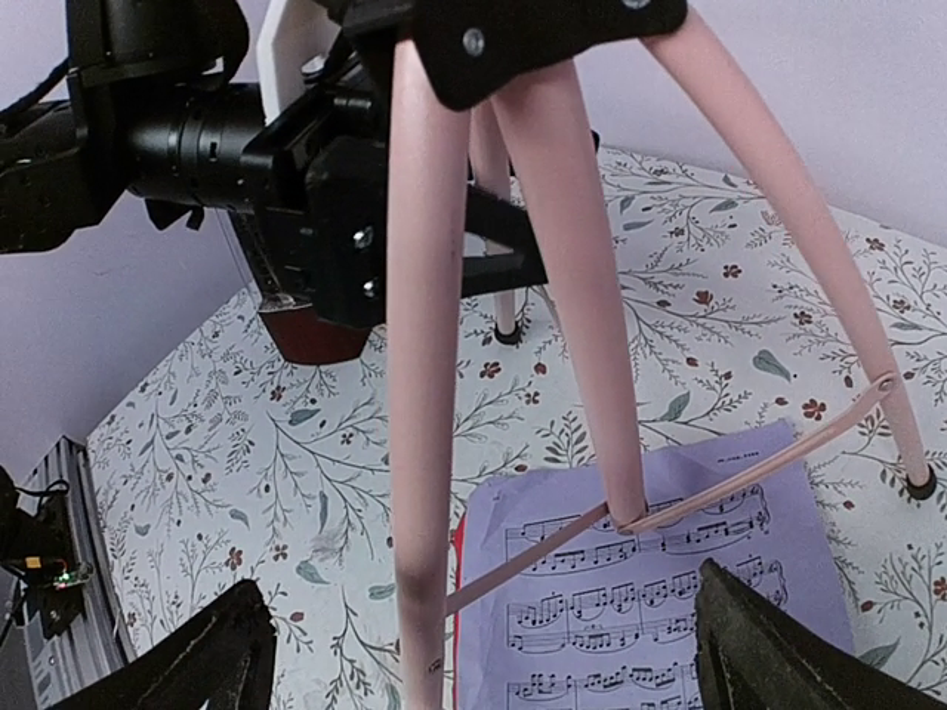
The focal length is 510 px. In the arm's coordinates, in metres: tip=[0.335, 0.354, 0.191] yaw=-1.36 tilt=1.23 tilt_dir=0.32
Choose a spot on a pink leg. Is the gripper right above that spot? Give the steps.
Pink leg: pixel (422, 445)
Where the gripper would land: (590, 685)
Error right in the image ≈ -0.004 m
Error up in the image ≈ 0.028 m
Image right, in the arm's axes = (cos(yaw), sin(yaw)) = (cos(-1.36), sin(-1.36)) = (0.209, -0.978)
Image up, in the arm's axes = (-sin(yaw), cos(yaw)) = (0.978, 0.209)
Move = error right × image right + error up × image up = -0.004 × (0.209, -0.978) + 0.028 × (0.978, 0.209) = (0.027, 0.010) m
Target = tip + move = (0.335, 0.354) + (0.027, 0.010) = (0.362, 0.364) m
Distance to move = √(0.027² + 0.010²) = 0.029 m
Lined up (within 0.02 m)? 0.029 ≥ 0.02, so no
